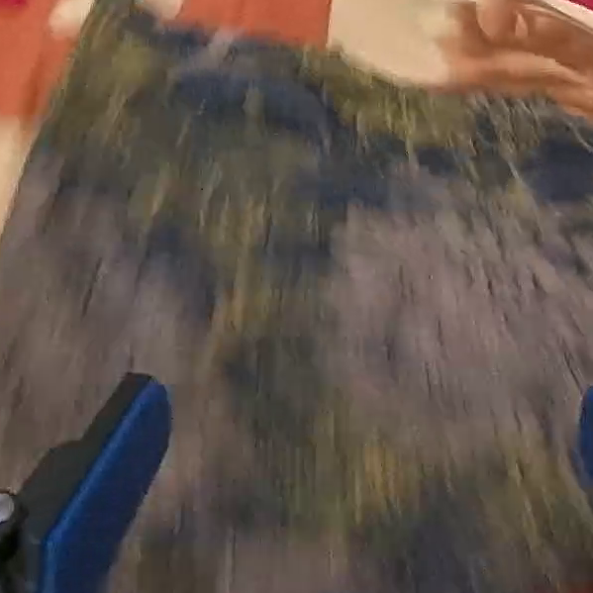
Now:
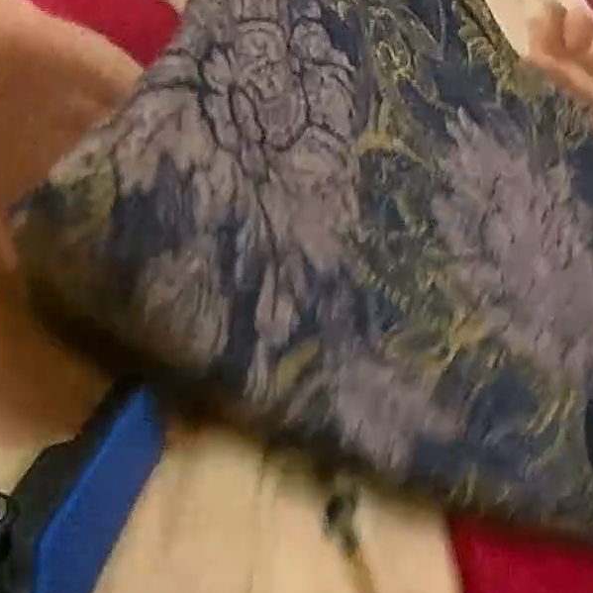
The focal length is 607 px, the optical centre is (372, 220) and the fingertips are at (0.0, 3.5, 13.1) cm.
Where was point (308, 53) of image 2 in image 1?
[115, 294]
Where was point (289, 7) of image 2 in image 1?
[79, 261]
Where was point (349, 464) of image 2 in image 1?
out of view
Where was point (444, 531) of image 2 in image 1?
out of view
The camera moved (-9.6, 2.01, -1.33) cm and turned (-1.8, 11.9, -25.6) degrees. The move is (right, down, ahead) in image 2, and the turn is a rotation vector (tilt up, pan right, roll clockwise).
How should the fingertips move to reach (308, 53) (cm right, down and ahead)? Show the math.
Same point in image 1: (115, 294)
Lens distortion: large, but it mostly cancels out here
With the camera's turn undone = (115, 294) rotated by (1.8, -11.9, 25.6) degrees = (-50, 120)
Parallax in x = -50 − 308 = -358 px
Pixels from centre = -50 − 372 = -422 px
Depth = (focal length × move right − pixels from centre × move ahead) / parallax = (607 × (-9.6) − (-422) × (-1.33)) / (-358) = (-5827.2 − 561.26) / (-358) = -6388.46 / (-358) = 17.8 cm
Right of the camera = (x − centre x) × depth / focal length = (308 − 372) × 17.8 / 607 = -1.9 cm
Down from the camera = (y − centre y) × depth / focal length = (53 − 220) × 17.8 / 607 = -4.9 cm
Offset = (right, down, depth) − fingertips = (-1.9, -4.9, 17.8) − (0.0, 3.5, 13.1) = (-1.9, -8.4, 4.7) cm
Between the fingers? no
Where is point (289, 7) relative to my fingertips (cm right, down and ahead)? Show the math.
Same point in image 1: (79, 261)
Lens distortion: large, but it mostly cancels out here
With the camera's turn undone = (79, 261) rotated by (1.8, -11.9, 25.6) degrees = (-75, 68)
Parallax in x = -75 − 289 = -364 px
Pixels from centre = -75 − 372 = -447 px
Depth = (focal length × move right − pixels from centre × move ahead) / parallax = (607 × (-9.6) − (-447) × (-1.33)) / (-364) = (-5827.2 − 594.51) / (-364) = -6421.71 / (-364) = 17.6 cm
Right of the camera ≈ -2.5 cm
Down from the camera ≈ -6.5 cm
Offset = (right, down, depth) − fingertips = (-2.5, -6.5, 17.6) − (0.0, 3.5, 13.1) = (-2.5, -10.0, 4.5) cm
Between the fingers? no
